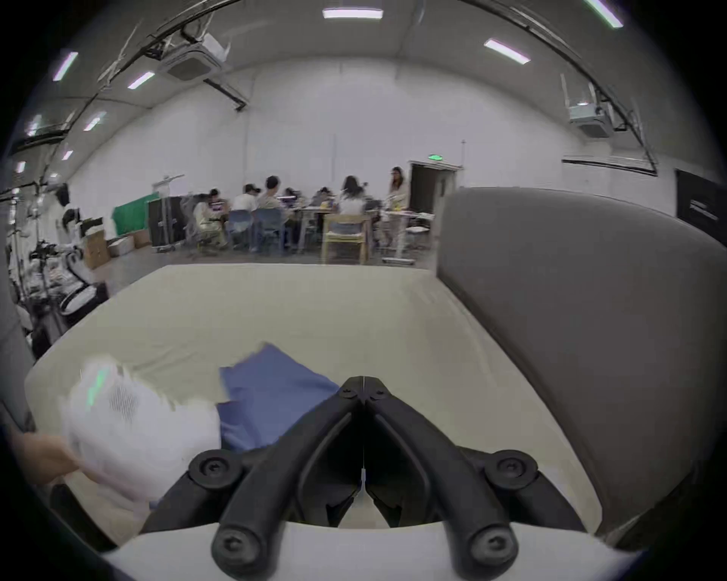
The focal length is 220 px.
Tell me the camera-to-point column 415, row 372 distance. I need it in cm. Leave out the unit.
51.9
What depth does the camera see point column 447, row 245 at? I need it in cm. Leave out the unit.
110.5
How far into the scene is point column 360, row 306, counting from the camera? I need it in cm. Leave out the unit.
83.7
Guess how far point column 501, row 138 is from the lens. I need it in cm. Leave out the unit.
475.0
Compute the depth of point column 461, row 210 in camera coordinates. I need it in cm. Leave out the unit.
94.1
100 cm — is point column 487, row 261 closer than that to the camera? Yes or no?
yes
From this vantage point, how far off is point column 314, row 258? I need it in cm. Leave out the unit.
331.1
